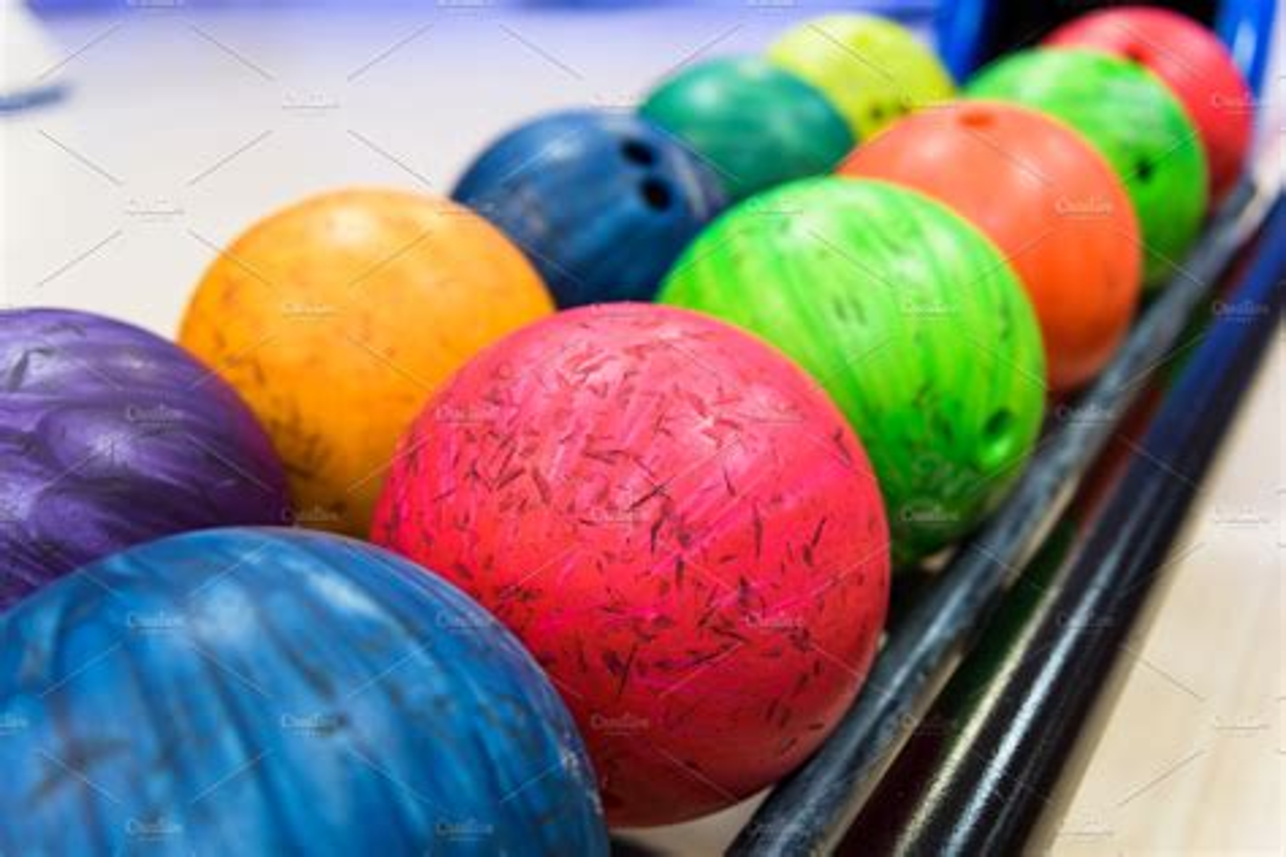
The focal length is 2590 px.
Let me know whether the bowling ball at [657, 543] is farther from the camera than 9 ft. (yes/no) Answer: No
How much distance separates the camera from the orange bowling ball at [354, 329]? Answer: Approx. 4.5 ft
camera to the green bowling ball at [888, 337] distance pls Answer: Approx. 4.5 ft
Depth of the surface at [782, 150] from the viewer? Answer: Approx. 5.7 ft
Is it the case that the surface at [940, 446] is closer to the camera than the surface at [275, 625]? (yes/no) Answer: No
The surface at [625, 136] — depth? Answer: Approx. 5.3 ft
